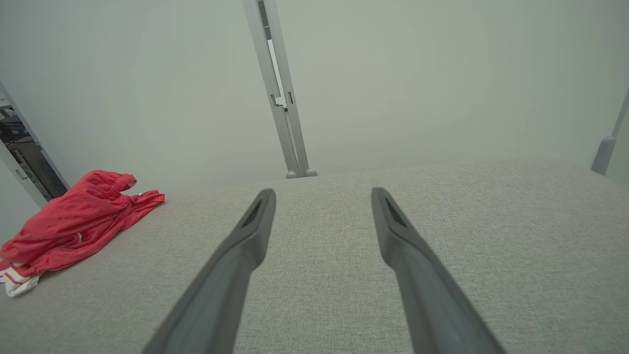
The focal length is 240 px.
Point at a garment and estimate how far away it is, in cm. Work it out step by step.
Position in the image: (69, 231)
Edge pixels: (52, 199), (92, 254)
Size in the image = √((92 - 52)² + (254 - 199)²) = 68 px
Physical size ≈ 10.8 cm
Depth = focal length · physical size / size in the image = 240 · 10.8 / 68 = 38.1 cm
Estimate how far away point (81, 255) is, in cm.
36.8
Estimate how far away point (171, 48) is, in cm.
70.2
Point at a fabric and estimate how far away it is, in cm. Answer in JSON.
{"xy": [521, 221], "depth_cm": 28.8}
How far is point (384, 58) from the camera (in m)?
0.65
